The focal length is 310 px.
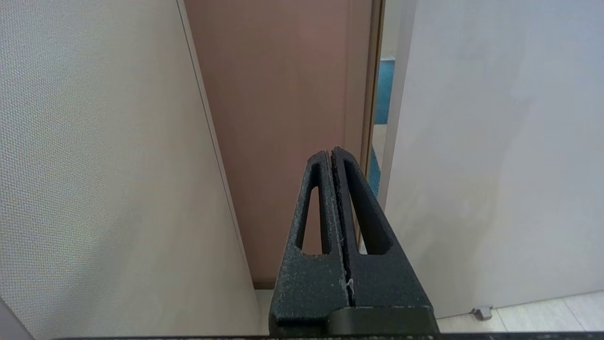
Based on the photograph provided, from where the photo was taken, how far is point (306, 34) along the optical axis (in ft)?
1.76

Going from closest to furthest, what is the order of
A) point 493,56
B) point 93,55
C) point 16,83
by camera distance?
point 16,83
point 93,55
point 493,56

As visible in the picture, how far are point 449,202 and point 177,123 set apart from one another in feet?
1.61

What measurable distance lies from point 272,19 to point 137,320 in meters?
0.47

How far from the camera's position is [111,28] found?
0.26m

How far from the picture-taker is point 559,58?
1.401 ft

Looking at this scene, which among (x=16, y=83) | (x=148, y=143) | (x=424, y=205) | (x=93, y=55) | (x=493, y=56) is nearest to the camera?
(x=16, y=83)

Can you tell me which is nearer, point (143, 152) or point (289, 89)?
point (143, 152)

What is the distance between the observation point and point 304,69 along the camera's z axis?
57.2 centimetres

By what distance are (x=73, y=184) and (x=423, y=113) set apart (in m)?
0.44

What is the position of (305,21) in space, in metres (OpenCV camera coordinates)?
(0.003, -0.260, 0.523)

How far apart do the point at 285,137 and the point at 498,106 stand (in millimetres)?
385

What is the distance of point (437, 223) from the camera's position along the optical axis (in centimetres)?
61.5

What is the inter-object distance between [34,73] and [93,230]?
10.8 centimetres

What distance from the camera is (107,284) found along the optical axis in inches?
9.26

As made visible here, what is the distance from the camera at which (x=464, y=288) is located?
0.77 meters

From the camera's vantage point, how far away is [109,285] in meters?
0.24

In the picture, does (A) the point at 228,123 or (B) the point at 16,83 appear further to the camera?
(A) the point at 228,123

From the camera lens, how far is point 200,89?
481mm

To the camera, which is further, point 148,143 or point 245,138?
point 245,138

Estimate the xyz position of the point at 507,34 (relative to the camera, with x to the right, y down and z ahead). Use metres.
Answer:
(0.270, -0.185, 0.406)

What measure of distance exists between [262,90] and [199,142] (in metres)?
0.19

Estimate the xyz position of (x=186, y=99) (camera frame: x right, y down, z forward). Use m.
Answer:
(-0.159, -0.101, 0.417)
